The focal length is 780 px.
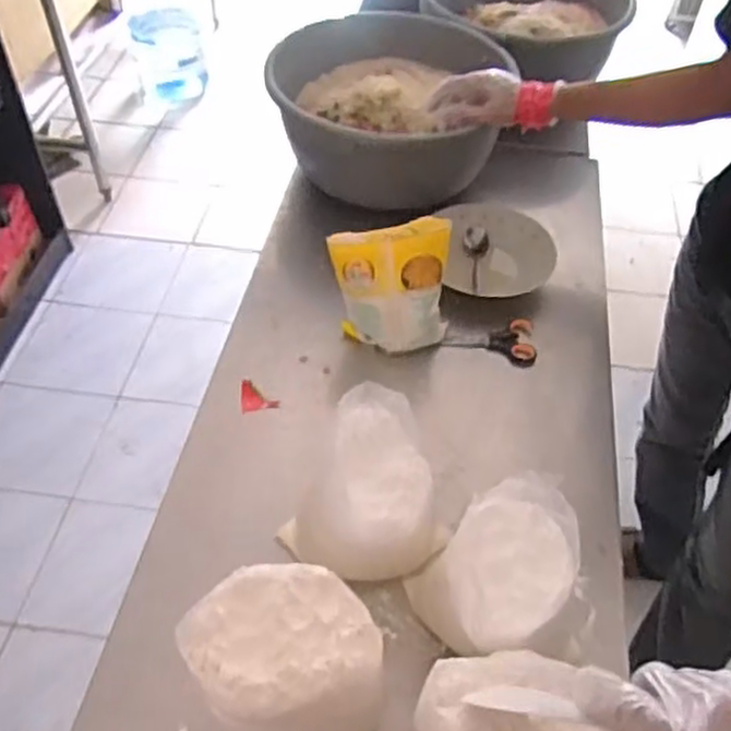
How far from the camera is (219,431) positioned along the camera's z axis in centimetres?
91.3

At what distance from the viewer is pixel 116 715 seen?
0.703 metres

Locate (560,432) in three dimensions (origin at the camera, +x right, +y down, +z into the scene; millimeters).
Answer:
(234, 81, 927)

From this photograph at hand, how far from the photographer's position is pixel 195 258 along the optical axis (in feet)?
7.839

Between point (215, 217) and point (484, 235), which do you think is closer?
point (484, 235)

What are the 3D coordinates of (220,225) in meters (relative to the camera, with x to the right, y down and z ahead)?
(-0.467, -0.454, 2.552)

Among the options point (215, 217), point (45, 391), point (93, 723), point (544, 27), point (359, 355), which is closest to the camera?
point (93, 723)

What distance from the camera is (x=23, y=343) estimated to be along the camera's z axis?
212.8cm

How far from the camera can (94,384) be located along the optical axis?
6.906 feet

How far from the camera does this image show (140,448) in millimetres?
1902

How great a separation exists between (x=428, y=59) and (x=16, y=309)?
54.29 inches

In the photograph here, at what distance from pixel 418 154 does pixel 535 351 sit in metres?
0.346

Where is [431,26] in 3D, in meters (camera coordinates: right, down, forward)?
(0.107, -0.548, 1.264)

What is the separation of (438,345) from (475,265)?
0.432 feet

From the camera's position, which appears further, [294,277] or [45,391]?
[45,391]

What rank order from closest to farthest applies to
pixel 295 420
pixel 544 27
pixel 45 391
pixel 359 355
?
pixel 295 420 → pixel 359 355 → pixel 544 27 → pixel 45 391

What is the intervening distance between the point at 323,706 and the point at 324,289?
66.5 cm

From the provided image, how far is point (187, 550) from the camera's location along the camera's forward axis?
2.686ft

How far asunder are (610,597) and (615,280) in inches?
68.96

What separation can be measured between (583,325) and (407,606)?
476 millimetres

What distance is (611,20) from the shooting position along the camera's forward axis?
4.514ft

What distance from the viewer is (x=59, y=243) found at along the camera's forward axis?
232.1 centimetres

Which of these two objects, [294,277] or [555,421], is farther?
[294,277]
